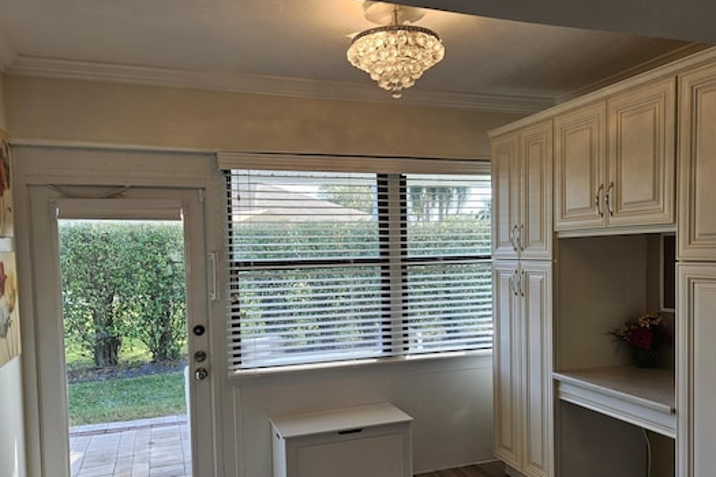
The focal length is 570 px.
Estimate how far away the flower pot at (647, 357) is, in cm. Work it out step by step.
Edges: (631, 355), (661, 357)
Physical size: about 17.4 cm
Size in pixels = sqrt((661 - 631)^2 + (357 - 355)^2) = 30 px
Distance = focal length * physical size / size in pixels = 570 * 17.4 / 30 = 330.6 cm
